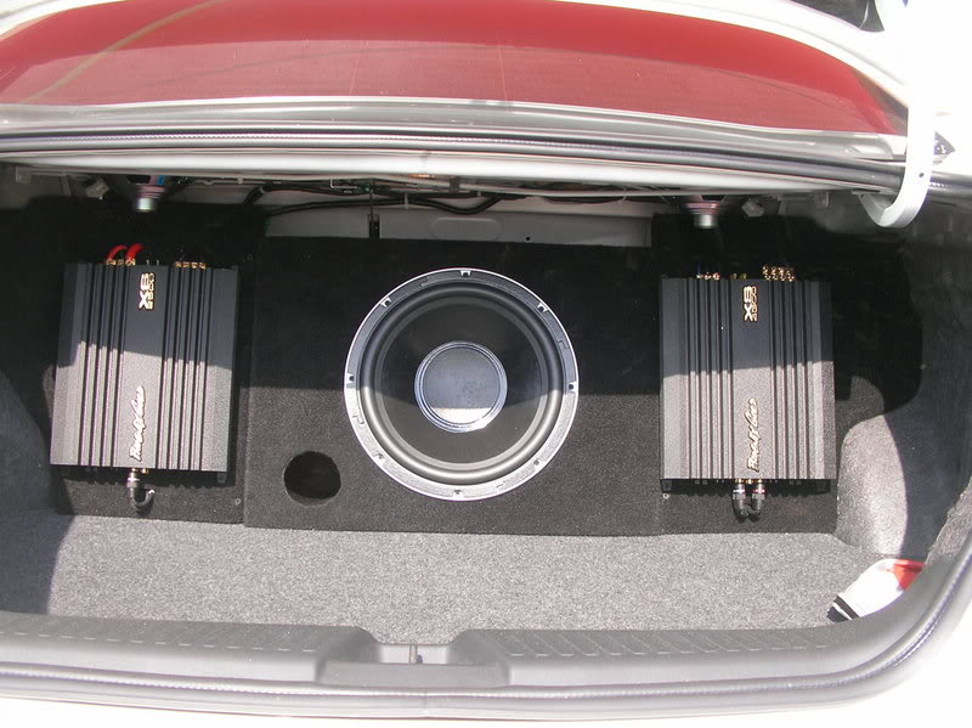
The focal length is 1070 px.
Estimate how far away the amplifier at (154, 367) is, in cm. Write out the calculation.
Opposite edges: (143, 265), (143, 471)
Physical size ≈ 27.3 cm
Size in the image = 471 − 265 = 206 px
Depth = focal length × physical size / size in the image = 1070 × 27.3 / 206 = 141.8 cm
